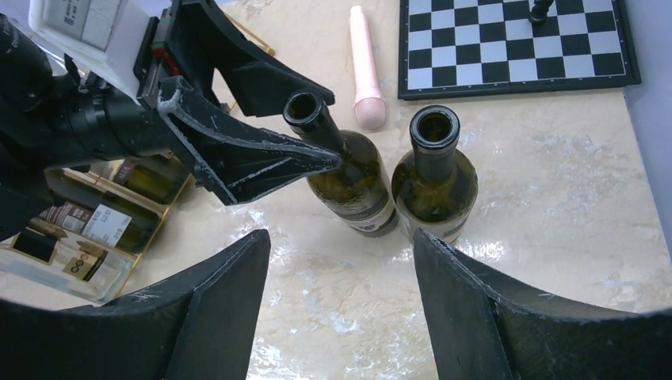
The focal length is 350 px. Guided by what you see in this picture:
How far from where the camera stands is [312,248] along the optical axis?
1.654ft

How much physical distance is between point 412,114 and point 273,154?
35.5 centimetres

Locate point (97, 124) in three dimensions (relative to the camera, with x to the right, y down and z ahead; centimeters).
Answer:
(-14.8, -4.2, 20.5)

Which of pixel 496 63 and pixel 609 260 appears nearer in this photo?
pixel 609 260

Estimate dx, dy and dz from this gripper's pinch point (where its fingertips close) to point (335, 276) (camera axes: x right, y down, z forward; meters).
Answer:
(-0.008, 0.089, 0.335)

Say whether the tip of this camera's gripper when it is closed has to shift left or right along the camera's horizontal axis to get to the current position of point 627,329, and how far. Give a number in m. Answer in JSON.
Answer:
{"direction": "right", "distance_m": 0.039}

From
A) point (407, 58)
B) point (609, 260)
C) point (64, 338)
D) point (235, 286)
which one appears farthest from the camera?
point (407, 58)

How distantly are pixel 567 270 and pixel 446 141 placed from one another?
33.1 centimetres

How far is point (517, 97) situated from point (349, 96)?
252 mm

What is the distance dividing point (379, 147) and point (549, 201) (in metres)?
0.241

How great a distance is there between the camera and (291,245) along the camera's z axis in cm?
51.4

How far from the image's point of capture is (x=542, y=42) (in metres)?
0.491

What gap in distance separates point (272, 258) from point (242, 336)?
0.417m

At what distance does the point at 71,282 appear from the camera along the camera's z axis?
0.491m

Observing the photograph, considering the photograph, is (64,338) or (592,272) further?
(592,272)

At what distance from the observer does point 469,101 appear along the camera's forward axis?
512 mm

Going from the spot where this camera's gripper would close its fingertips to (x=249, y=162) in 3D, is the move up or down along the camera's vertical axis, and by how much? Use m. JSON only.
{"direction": "up", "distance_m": 0.047}

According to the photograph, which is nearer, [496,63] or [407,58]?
[496,63]

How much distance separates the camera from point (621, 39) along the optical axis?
0.467 metres

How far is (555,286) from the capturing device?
1.361ft

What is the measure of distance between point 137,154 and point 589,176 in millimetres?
504

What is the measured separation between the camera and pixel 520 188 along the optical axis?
45.8 cm

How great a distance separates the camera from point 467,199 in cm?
27.7

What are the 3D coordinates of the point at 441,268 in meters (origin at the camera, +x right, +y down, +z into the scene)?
(0.033, 0.024, 0.114)

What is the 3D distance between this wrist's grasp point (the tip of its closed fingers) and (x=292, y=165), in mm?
105

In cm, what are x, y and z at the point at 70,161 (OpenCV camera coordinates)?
(-18.0, -2.2, 22.4)

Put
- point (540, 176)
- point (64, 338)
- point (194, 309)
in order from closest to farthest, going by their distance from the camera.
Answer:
point (64, 338) → point (194, 309) → point (540, 176)
